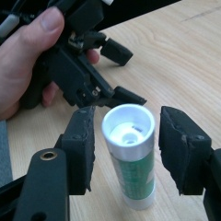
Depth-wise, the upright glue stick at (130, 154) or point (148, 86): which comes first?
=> upright glue stick at (130, 154)
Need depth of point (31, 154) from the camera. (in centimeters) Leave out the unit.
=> 21.0
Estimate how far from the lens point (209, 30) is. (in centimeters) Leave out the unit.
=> 30.8
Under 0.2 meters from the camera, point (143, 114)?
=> Yes.
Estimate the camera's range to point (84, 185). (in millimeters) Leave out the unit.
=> 77
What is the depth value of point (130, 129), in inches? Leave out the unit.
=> 4.0
